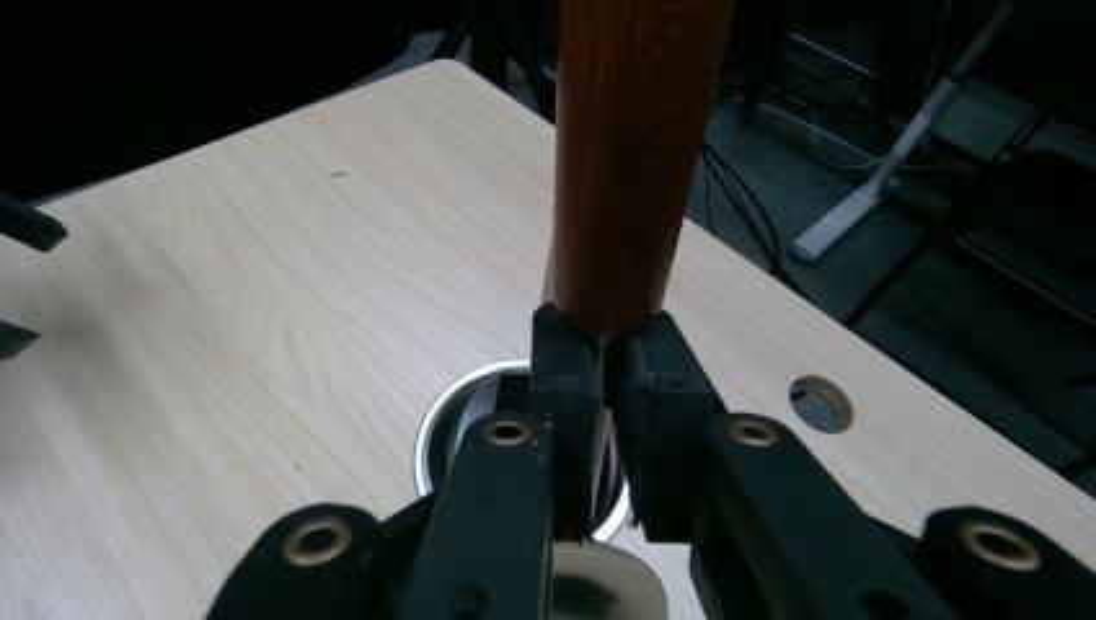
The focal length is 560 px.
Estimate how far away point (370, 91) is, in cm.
61.1
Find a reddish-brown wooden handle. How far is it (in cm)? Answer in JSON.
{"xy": [642, 45], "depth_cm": 6.2}
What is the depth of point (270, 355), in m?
0.402
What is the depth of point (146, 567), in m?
0.312
